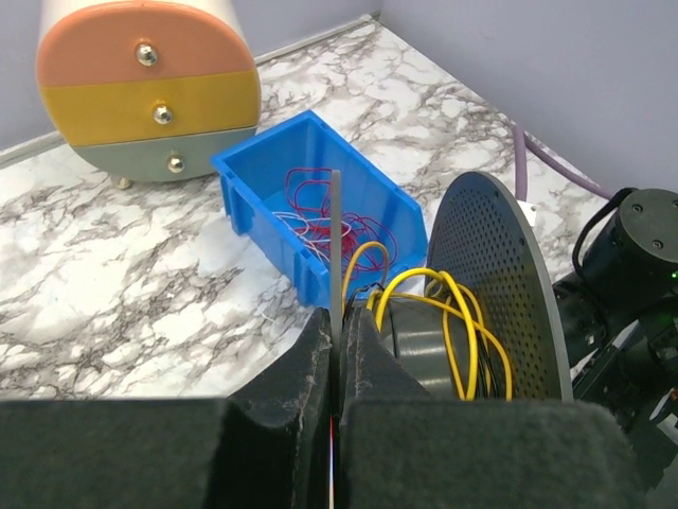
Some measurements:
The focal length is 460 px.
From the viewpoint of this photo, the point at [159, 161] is 0.60 m away.
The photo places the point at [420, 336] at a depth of 0.18 m.
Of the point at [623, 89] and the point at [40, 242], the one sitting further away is the point at [623, 89].
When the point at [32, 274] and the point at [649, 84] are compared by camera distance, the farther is the point at [649, 84].
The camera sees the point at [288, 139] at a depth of 0.60 m.
